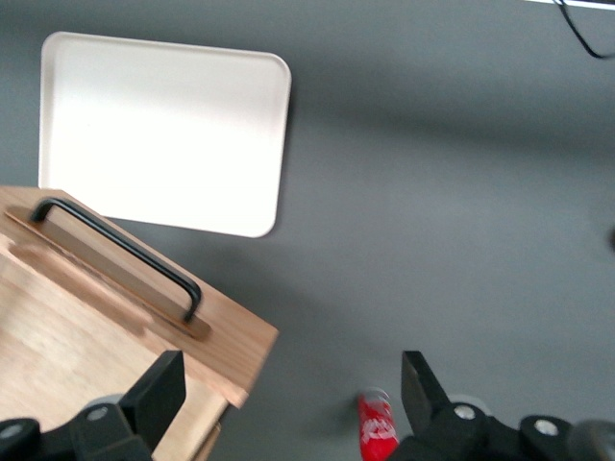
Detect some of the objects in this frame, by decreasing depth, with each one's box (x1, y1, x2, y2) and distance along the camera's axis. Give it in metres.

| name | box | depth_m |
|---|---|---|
| white rectangular tray | [38, 33, 290, 237] | 0.566 |
| red soda can | [358, 388, 399, 461] | 0.482 |
| wooden box | [0, 186, 277, 461] | 0.382 |

